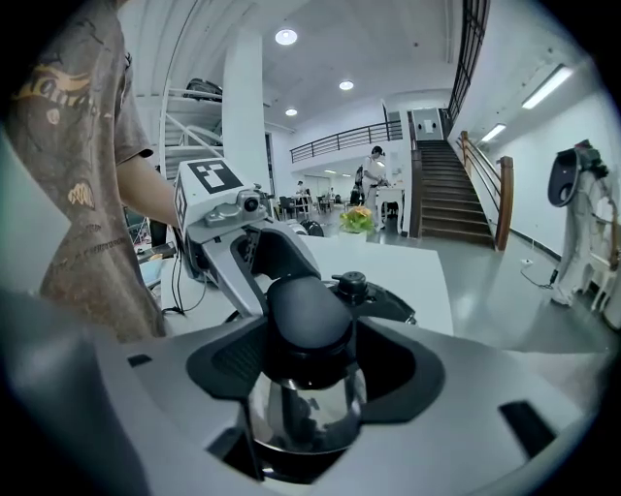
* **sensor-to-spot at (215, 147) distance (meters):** 0.9
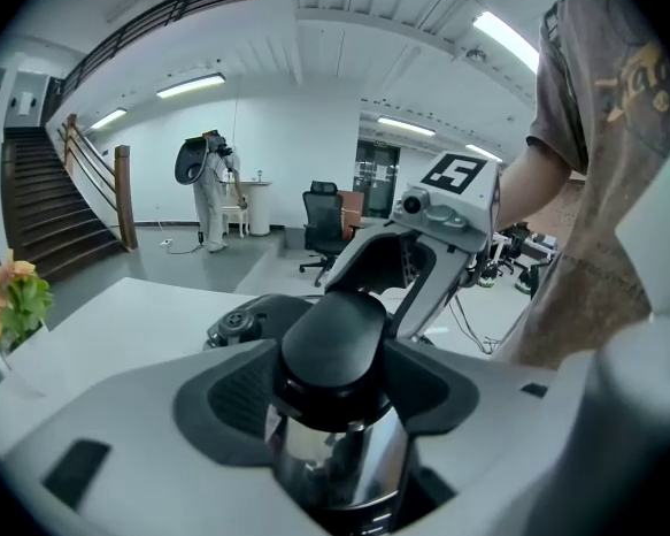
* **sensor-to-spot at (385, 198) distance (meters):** 4.8
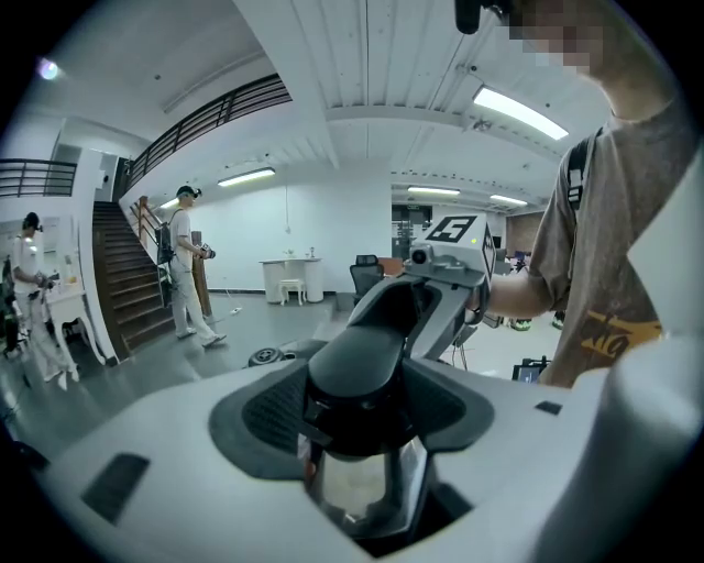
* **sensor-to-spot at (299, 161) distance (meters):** 2.6
